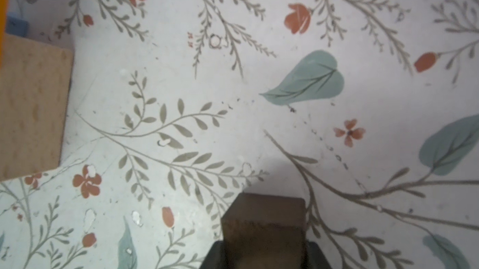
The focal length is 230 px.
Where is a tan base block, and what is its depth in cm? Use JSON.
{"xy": [22, 94], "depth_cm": 9.9}
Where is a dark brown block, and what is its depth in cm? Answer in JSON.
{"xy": [262, 220], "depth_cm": 8.0}
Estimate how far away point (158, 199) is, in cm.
11.3
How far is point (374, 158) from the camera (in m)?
0.094
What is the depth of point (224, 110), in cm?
10.5
